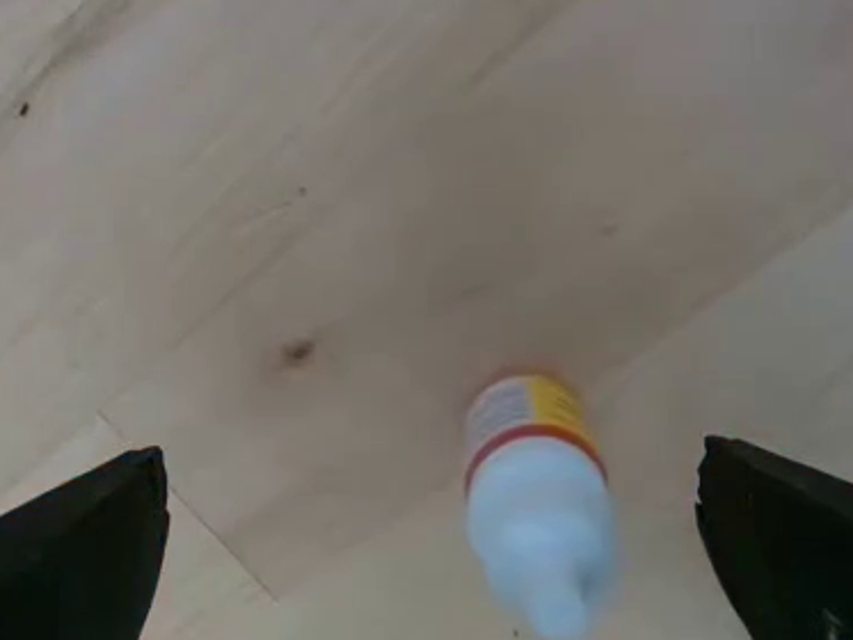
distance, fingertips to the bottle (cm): 2
